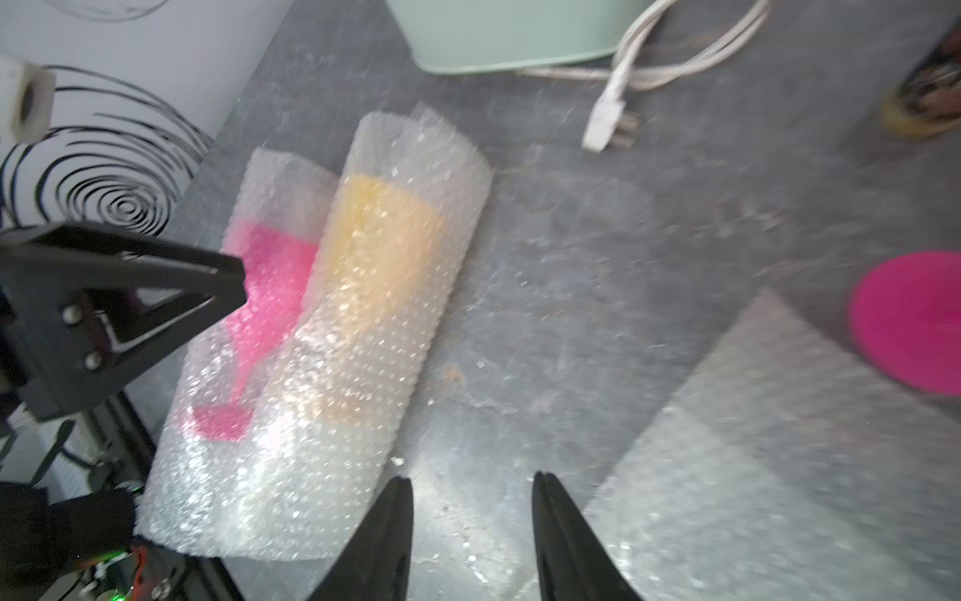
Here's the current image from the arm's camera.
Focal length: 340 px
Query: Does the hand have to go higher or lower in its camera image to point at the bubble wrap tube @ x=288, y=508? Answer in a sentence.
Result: Shift down, then it points at the bubble wrap tube @ x=288, y=508.
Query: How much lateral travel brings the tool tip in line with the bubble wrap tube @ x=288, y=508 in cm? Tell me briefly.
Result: Should be 12.8 cm left.
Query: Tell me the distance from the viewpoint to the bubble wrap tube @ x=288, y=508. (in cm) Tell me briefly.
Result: Looks like 23.1 cm.
